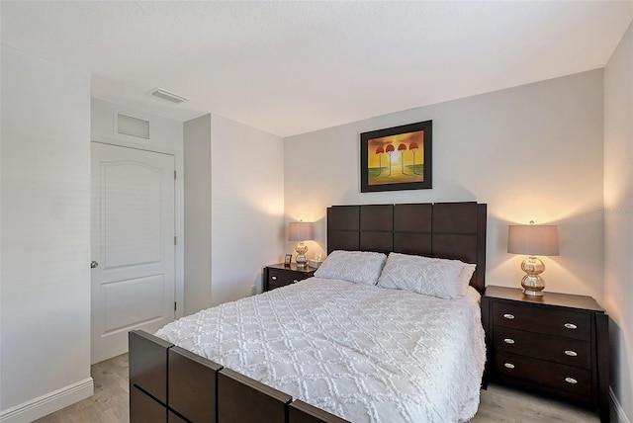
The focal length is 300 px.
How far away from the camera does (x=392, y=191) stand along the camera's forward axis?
10.9 ft

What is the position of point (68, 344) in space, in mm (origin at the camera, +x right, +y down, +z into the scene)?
(-1877, 1008, 2244)

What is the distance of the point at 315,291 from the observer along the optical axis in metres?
2.58

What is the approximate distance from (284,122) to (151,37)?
71.4 inches

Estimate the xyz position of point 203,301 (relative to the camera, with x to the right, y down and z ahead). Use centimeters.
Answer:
(-128, 102, 334)

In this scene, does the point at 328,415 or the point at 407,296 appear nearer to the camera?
the point at 328,415

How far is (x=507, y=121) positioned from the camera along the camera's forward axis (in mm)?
2682

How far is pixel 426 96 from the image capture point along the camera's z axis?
2.85m

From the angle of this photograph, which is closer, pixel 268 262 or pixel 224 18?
pixel 224 18

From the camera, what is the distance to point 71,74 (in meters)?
2.28

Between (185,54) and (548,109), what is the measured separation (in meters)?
2.93

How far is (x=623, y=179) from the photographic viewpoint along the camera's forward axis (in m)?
1.90

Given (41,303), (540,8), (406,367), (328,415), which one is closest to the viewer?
(328,415)

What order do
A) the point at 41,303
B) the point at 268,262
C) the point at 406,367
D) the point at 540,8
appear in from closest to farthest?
the point at 406,367 < the point at 540,8 < the point at 41,303 < the point at 268,262

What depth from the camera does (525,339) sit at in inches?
87.9

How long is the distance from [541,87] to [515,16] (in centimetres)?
114

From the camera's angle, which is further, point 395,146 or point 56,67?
point 395,146

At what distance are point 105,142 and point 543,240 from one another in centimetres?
398

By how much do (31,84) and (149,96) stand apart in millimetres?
847

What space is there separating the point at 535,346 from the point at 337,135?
2.83 m

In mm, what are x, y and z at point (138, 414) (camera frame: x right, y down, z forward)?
(-979, 1120, 1633)

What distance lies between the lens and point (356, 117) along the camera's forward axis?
3418mm

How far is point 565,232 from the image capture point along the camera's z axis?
96.2 inches
